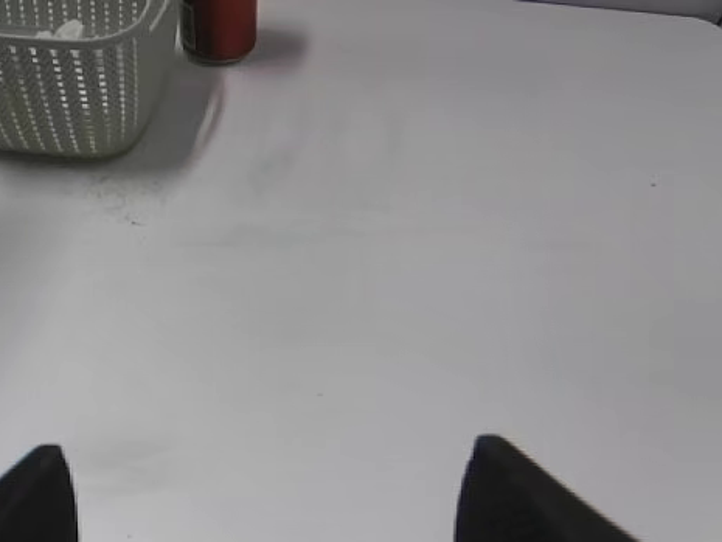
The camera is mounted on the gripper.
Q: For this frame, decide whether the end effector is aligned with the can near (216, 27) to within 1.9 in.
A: Nope.
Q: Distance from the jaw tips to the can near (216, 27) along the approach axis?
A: 43.1 cm.
